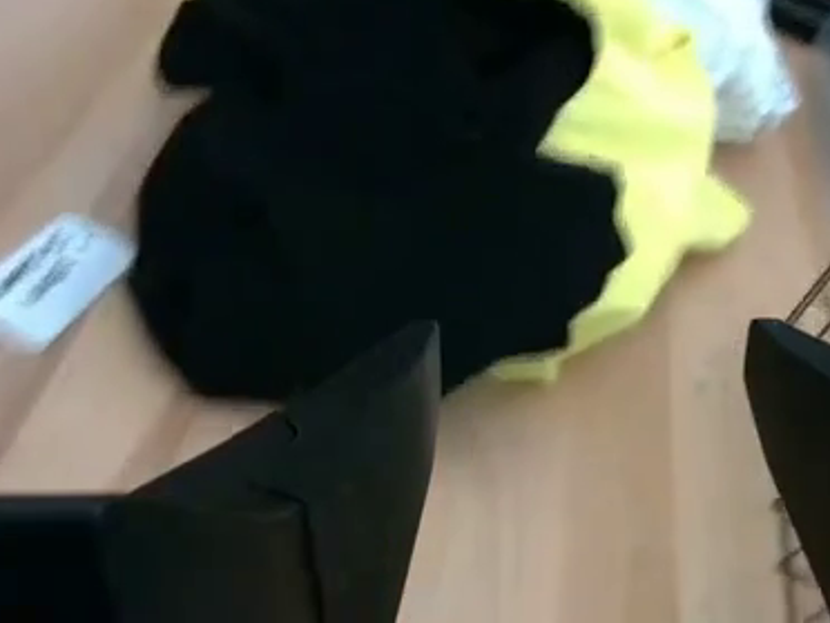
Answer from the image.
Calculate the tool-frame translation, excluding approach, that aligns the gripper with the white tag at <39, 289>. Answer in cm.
18.4cm left, 5.6cm down
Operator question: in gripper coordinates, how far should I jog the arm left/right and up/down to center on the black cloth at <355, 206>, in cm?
6.5cm left, 2.2cm down
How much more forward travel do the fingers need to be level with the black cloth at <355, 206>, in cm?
13.0cm
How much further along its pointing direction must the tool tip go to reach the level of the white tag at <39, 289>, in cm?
13.6cm
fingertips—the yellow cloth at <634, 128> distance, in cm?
22.6cm
